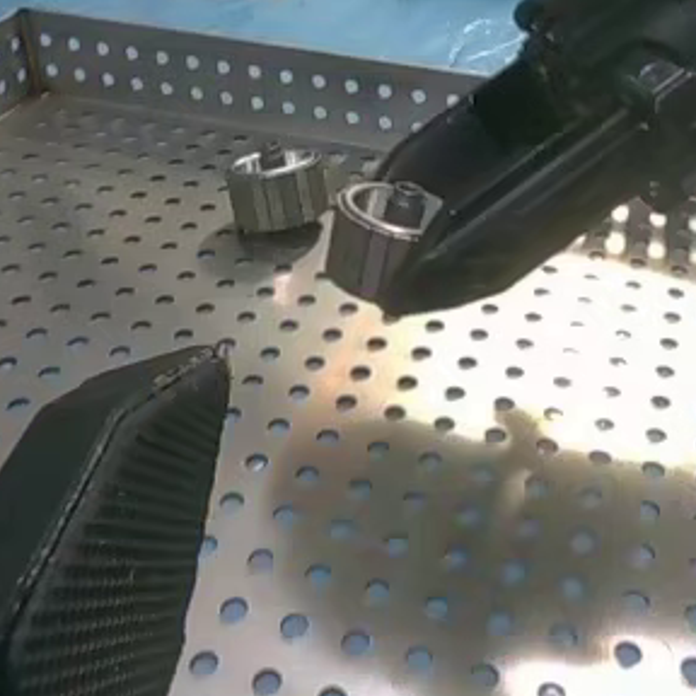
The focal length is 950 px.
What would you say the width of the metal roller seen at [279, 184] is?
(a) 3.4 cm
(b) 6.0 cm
(a)
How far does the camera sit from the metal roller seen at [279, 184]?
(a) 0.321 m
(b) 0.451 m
(a)
